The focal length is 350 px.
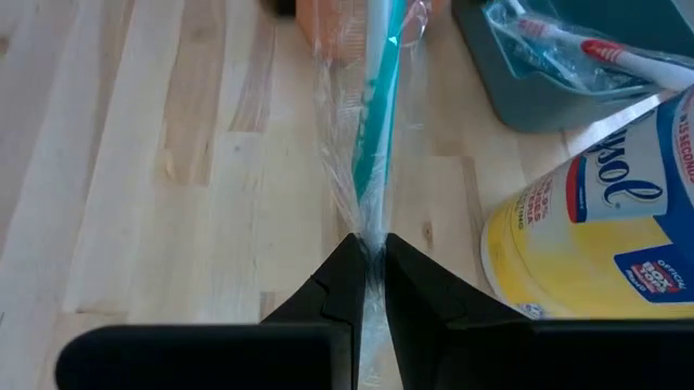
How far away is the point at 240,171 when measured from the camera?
0.914ft

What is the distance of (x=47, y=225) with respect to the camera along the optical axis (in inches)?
9.78

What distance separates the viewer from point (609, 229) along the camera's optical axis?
0.154 meters

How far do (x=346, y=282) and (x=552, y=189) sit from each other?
16.9 centimetres

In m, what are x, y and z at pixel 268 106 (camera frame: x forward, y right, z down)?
(0.301, -0.066, -0.075)

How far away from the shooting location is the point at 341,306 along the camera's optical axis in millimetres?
64

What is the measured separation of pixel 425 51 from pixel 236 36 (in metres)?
0.178

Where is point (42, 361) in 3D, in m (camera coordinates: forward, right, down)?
(0.221, -0.191, 0.106)

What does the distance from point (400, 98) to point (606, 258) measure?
21.0 cm

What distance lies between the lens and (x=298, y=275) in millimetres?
256

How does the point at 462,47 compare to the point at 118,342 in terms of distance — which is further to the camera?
the point at 462,47

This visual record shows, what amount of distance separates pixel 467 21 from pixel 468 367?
34.7 cm

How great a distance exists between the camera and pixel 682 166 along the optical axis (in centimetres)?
12.4

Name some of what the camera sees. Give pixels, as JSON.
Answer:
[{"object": "clear wrapper", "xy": [373, 129]}]

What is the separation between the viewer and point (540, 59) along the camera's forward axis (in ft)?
1.075

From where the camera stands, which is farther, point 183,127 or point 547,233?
point 183,127

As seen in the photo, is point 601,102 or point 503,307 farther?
point 601,102

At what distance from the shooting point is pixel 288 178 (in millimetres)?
281
